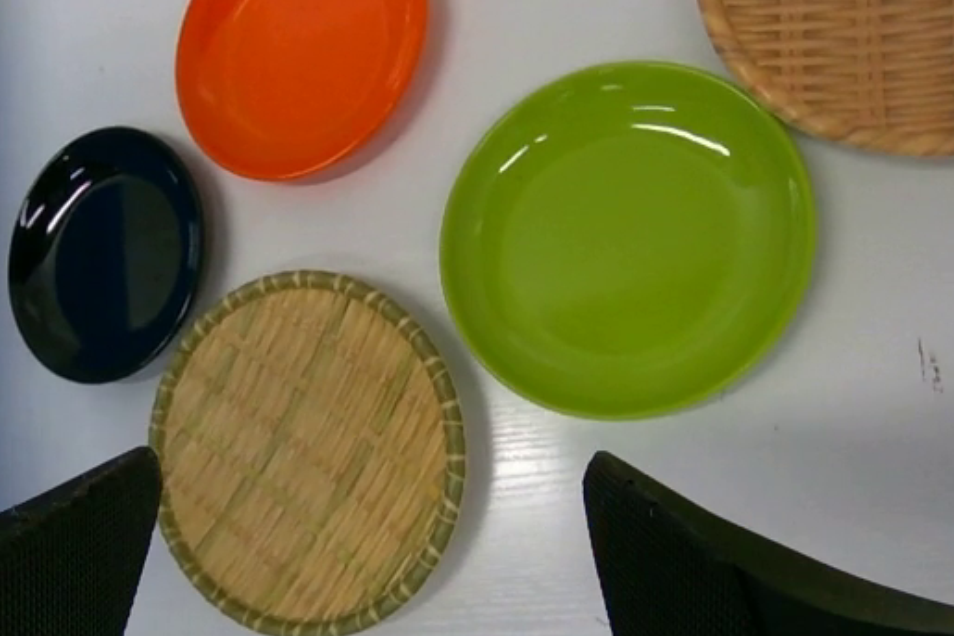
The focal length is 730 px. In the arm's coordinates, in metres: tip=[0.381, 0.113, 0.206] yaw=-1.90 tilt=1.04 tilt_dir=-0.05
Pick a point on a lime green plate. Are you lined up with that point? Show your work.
Lime green plate: at (627, 243)
Spot straight below the gripper: (571, 459)
Error right in the picture ≈ 0.027 m
Error up in the picture ≈ 0.091 m
Picture right, in the arm's axes = (cos(yaw), sin(yaw)) = (cos(-1.90), sin(-1.90)) = (-0.323, -0.946)
Picture up, in the arm's axes = (-sin(yaw), cos(yaw)) = (0.946, -0.323)
Move = error right × picture right + error up × picture up = 0.027 × (-0.323, -0.946) + 0.091 × (0.946, -0.323) = (0.077, -0.055) m
New position = tip + move = (0.381, 0.113) + (0.077, -0.055) = (0.458, 0.058) m
Distance to move = √(0.077² + (-0.055)²) = 0.095 m
Lined up (within 0.02 m)? 0.095 ≥ 0.02, so no
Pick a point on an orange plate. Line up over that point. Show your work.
Orange plate: at (304, 26)
Spot straight below the gripper: (571, 459)
Error right in the picture ≈ -0.132 m
Error up in the picture ≈ 0.225 m
Picture right, in the arm's axes = (cos(yaw), sin(yaw)) = (cos(-1.90), sin(-1.90)) = (-0.323, -0.946)
Picture up, in the arm's axes = (-sin(yaw), cos(yaw)) = (0.946, -0.323)
Move = error right × picture right + error up × picture up = -0.132 × (-0.323, -0.946) + 0.225 × (0.946, -0.323) = (0.255, 0.052) m
New position = tip + move = (0.381, 0.113) + (0.255, 0.052) = (0.636, 0.165) m
Distance to move = √(0.255² + 0.052²) = 0.260 m
Lined up before moving (within 0.02 m)? 0.260 ≥ 0.02, so no
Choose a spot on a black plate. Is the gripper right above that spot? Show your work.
Black plate: at (108, 243)
Spot straight below the gripper: (571, 459)
Error right in the picture ≈ -0.265 m
Error up in the picture ≈ 0.123 m
Picture right, in the arm's axes = (cos(yaw), sin(yaw)) = (cos(-1.90), sin(-1.90)) = (-0.323, -0.946)
Picture up, in the arm's axes = (-sin(yaw), cos(yaw)) = (0.946, -0.323)
Move = error right × picture right + error up × picture up = -0.265 × (-0.323, -0.946) + 0.123 × (0.946, -0.323) = (0.202, 0.211) m
New position = tip + move = (0.381, 0.113) + (0.202, 0.211) = (0.583, 0.324) m
Distance to move = √(0.202² + 0.211²) = 0.292 m
Lined up (within 0.02 m)? 0.292 ≥ 0.02, so no
